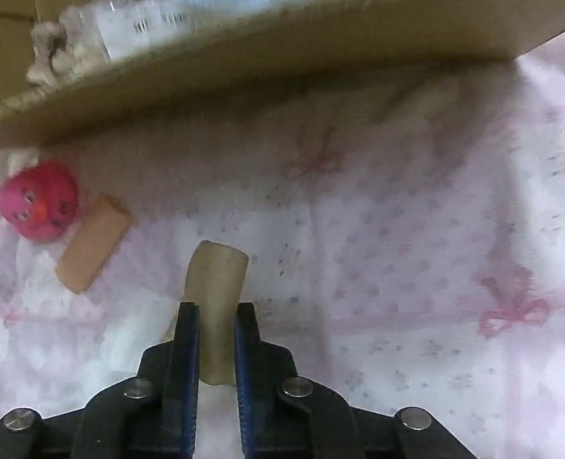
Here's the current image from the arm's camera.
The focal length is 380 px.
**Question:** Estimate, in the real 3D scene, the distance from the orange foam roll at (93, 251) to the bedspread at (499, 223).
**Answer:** 0.174 meters

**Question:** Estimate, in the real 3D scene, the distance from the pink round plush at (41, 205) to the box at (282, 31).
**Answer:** 0.152 meters

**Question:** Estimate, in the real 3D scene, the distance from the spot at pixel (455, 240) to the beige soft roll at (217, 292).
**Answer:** 0.081 meters

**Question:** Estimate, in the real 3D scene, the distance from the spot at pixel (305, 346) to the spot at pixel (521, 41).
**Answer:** 0.126 meters

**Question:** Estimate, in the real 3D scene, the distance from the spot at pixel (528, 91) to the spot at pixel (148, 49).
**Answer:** 0.128 meters

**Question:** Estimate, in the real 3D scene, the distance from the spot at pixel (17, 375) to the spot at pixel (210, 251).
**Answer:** 0.164 meters

